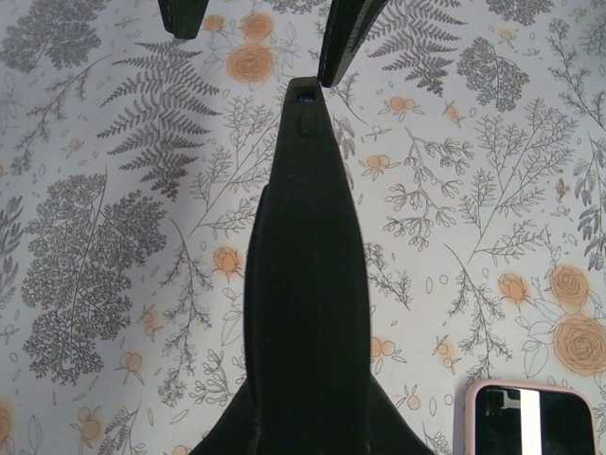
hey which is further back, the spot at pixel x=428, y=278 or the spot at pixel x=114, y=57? spot at pixel x=114, y=57
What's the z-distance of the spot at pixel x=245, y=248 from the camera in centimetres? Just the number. 30.0
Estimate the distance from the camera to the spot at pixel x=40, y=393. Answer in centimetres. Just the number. 27.1
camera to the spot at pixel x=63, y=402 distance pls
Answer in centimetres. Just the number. 26.9
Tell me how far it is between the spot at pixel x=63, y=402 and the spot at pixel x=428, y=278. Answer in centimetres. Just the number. 26.0
